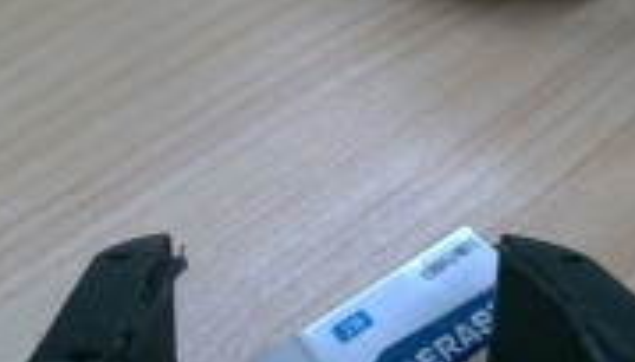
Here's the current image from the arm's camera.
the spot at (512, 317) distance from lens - 88 mm
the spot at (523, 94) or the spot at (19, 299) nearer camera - the spot at (19, 299)
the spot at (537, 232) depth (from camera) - 133 mm
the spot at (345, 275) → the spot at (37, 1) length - 93 mm
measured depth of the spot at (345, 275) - 126 mm
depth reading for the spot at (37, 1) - 165 mm
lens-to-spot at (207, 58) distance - 156 mm
